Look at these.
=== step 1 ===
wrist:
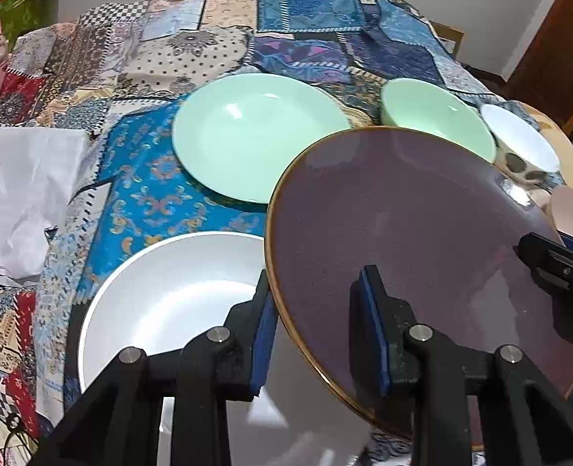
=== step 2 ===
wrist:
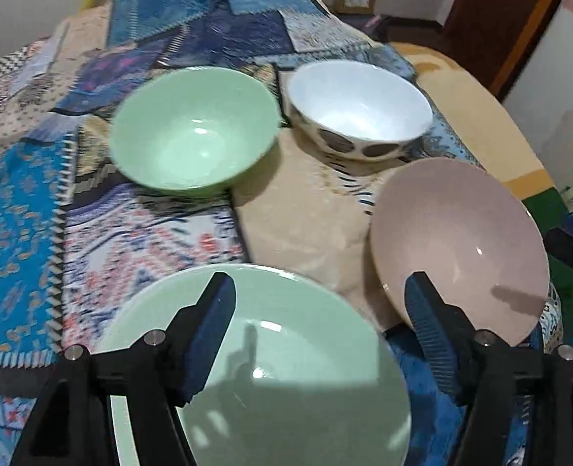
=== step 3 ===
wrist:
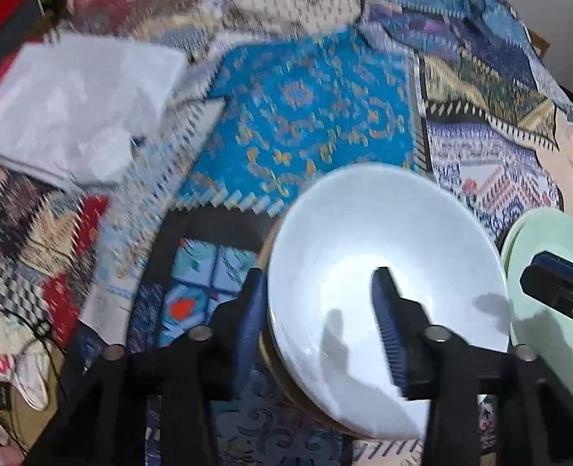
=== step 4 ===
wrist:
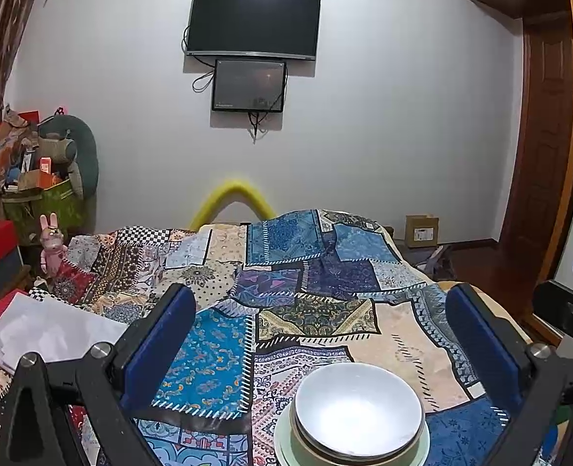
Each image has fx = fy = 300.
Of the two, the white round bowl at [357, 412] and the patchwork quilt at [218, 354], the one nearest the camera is the white round bowl.
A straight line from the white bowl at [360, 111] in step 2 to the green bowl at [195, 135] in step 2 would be 18.0 centimetres long.
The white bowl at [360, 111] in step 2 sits 31.0 centimetres from the camera.
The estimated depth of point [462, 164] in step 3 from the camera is 25.1 centimetres.
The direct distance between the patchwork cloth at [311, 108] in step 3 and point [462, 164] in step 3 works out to 15.6 centimetres.
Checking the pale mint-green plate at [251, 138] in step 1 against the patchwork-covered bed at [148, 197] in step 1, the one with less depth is the patchwork-covered bed.
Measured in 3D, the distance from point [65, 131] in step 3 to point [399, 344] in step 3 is 54.0 centimetres.
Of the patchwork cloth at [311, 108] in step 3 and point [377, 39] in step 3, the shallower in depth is the patchwork cloth at [311, 108] in step 3.
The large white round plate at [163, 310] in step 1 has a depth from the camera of 19.8 centimetres.
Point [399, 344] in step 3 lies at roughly 7.9 centimetres from the camera.
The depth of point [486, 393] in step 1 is 6.1 centimetres.
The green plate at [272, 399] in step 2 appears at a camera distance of 17.4 centimetres.
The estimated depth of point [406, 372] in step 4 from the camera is 43.2 centimetres.
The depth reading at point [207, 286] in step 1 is 21.2 centimetres.
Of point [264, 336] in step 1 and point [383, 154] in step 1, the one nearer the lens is point [264, 336] in step 1.
